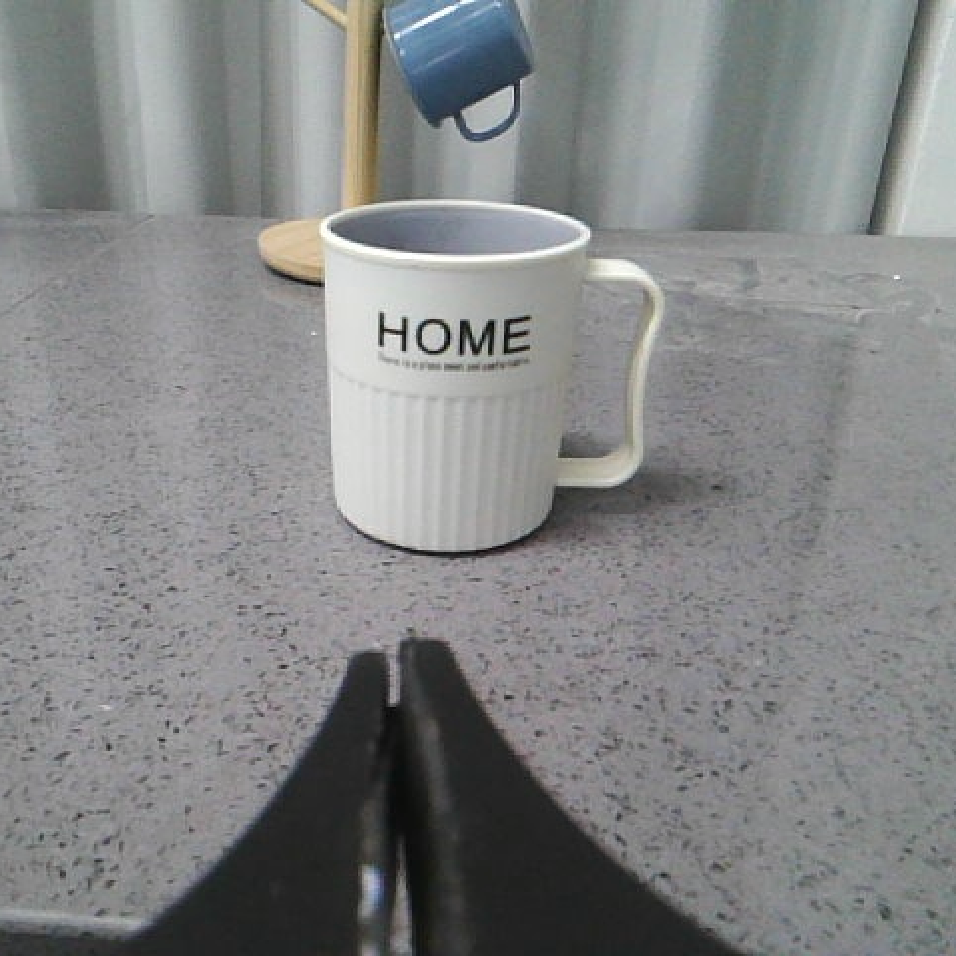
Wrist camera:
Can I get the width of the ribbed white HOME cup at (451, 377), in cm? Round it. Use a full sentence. The span of the ribbed white HOME cup at (451, 377) from edge to edge is 10 cm.
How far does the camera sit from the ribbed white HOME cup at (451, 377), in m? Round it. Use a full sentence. The camera sees the ribbed white HOME cup at (451, 377) at a depth of 0.28 m.
